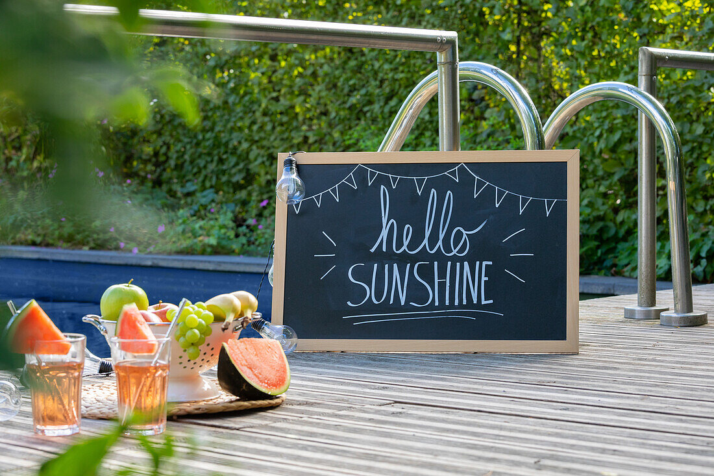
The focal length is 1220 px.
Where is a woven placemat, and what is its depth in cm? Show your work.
Pixel: (219, 404)
Endpoints: (82, 400), (283, 400)
Span in pixels = 283 − 82 = 201 px
Physical span ≈ 33.1 cm
Distance = focal length × physical span / span in pixels = 1220 × 33.1 / 201 = 200.9 cm
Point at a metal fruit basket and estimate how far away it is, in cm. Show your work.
Pixel: (179, 360)
Endpoints: (82, 320), (215, 364)
Span in pixels = √((215 − 82)² + (364 − 320)²) = 140 px
Physical span ≈ 23.5 cm
Distance = focal length × physical span / span in pixels = 1220 × 23.5 / 140 = 204.8 cm
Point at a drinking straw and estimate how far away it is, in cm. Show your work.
Pixel: (158, 353)
Endpoints: (122, 423), (185, 299)
Span in pixels = √((185 − 122)² + (423 − 299)²) = 139 px
Physical span ≈ 22.2 cm
Distance = focal length × physical span / span in pixels = 1220 × 22.2 / 139 = 194.8 cm
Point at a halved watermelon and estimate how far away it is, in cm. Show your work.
Pixel: (254, 368)
Endpoints: (219, 360), (289, 376)
Span in pixels = √((289 − 219)² + (376 − 360)²) = 72 px
Physical span ≈ 12.3 cm
Distance = focal length × physical span / span in pixels = 1220 × 12.3 / 72 = 208.4 cm
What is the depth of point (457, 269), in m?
2.598
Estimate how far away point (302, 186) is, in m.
2.654
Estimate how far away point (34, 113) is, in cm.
100.4
